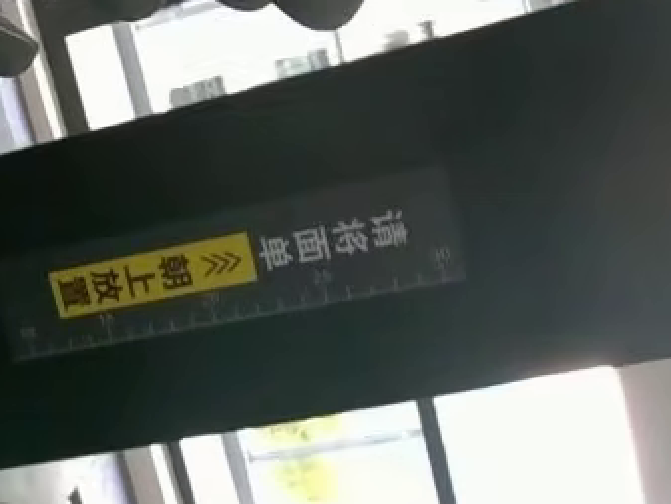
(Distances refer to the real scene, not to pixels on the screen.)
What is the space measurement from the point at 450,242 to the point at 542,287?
0.133 feet

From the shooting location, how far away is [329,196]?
37.1 cm

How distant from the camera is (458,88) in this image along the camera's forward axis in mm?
360

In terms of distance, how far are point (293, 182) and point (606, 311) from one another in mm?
136

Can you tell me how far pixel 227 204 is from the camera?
0.373 metres

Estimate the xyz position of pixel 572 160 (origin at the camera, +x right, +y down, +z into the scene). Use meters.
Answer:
(0.090, -0.036, 0.365)

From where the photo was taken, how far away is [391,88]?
36.1 centimetres

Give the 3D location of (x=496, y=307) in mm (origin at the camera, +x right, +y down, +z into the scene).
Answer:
(63, 23, 379)

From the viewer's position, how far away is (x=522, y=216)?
371mm

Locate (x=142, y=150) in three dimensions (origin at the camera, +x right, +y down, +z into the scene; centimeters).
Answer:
(-8.5, -4.5, 36.9)

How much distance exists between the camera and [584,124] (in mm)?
361

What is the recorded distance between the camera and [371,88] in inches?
14.22

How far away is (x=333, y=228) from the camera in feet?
1.225

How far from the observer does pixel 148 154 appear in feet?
1.212
